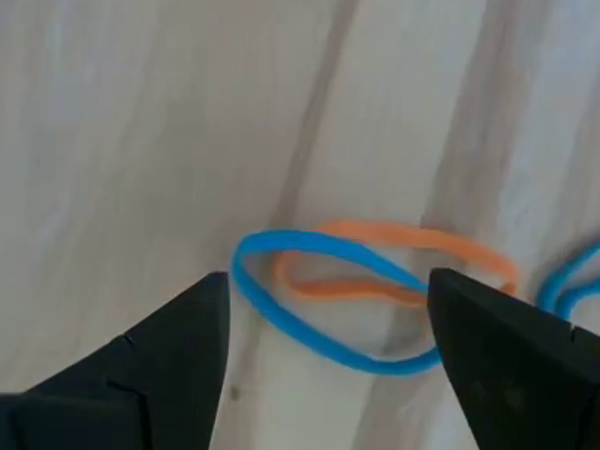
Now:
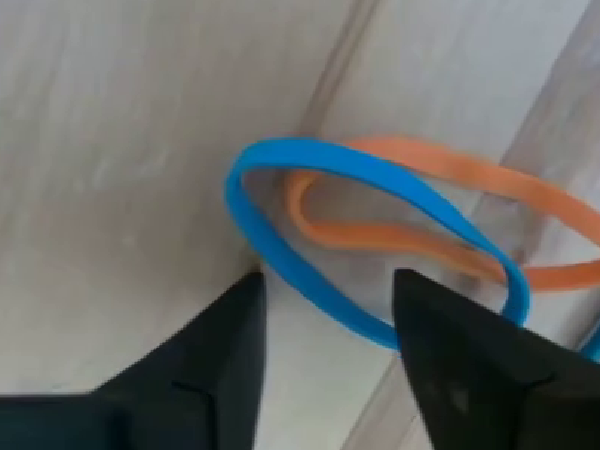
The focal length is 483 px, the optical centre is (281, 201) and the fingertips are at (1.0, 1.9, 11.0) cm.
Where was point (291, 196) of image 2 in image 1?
[278, 269]
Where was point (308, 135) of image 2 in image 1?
[281, 226]
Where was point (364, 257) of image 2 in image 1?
[336, 307]
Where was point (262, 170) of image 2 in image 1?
[254, 255]
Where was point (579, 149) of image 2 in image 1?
[476, 207]
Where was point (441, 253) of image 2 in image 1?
[389, 295]
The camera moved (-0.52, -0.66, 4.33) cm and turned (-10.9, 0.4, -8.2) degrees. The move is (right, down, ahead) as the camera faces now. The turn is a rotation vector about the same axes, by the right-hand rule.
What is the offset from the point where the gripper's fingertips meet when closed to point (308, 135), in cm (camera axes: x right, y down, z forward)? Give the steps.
Match in image 1: (281, 226)
Lens distortion: small
Without the rotation = (281, 226) rotated by (10.9, -0.4, 8.2) degrees = (281, 133)
Parallax in x = 281 - 308 = -27 px
Pixels from centre = 281 - 281 = 0 px
Depth = (focal length * move right - pixels from centre * move ahead) / parallax = (483 * (-0.52) - 0 * 4.33) / (-27) = (-251.16 - 0) / (-27) = -251.16 / (-27) = 9.3 cm
Right of the camera = (x - centre x) * depth / focal length = (308 - 281) * 9.3 / 483 = 0.5 cm
Down from the camera = (y - centre y) * depth / focal length = (135 - 201) * 9.3 / 483 = -1.3 cm
From the fingertips = (right, down, depth) - fingertips = (0.5, -1.3, 9.3) - (1.0, 1.9, 11.0) = (-0.5, -3.2, -1.7) cm
Between the fingers? no
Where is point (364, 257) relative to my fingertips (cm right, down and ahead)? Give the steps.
Match in image 1: (336, 307)
Lens distortion: small
Without the rotation = (336, 307) rotated by (10.9, -0.4, 8.2) degrees = (322, 220)
Parallax in x = 322 - 364 = -42 px
Pixels from centre = 322 - 281 = 41 px
Depth = (focal length * move right - pixels from centre * move ahead) / parallax = (483 * (-0.52) - 41 * 4.33) / (-42) = (-251.16 - 177.53) / (-42) = -428.69 / (-42) = 10.2 cm
Right of the camera = (x - centre x) * depth / focal length = (364 - 281) * 10.2 / 483 = 1.8 cm
Down from the camera = (y - centre y) * depth / focal length = (257 - 201) * 10.2 / 483 = 1.2 cm
From the fingertips = (right, down, depth) - fingertips = (1.8, 1.2, 10.2) - (1.0, 1.9, 11.0) = (0.8, -0.7, -0.8) cm
Between the fingers? yes
